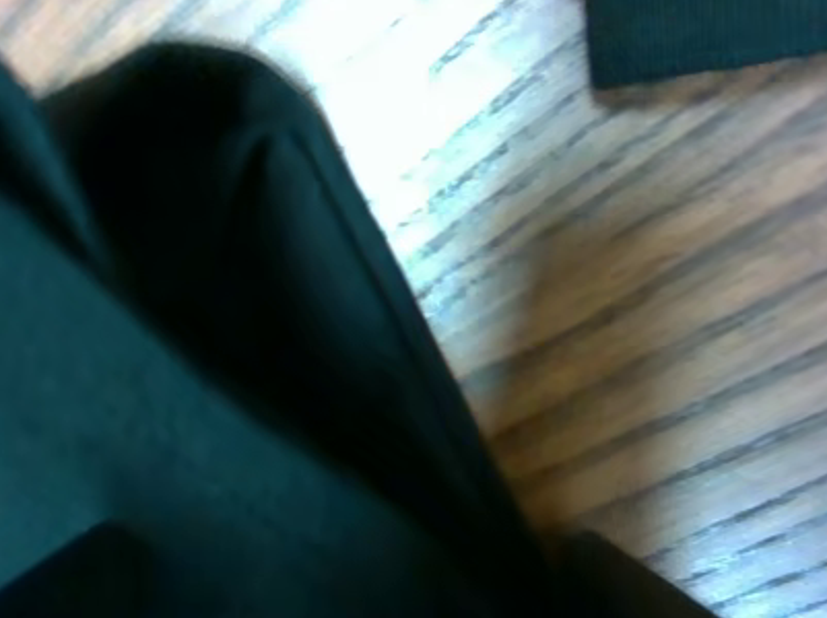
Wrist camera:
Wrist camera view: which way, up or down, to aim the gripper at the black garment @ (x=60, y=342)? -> Needs to go up.
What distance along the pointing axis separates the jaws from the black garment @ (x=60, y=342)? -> 2.3 cm or so.
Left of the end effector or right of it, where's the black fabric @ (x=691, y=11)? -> Looks like right.
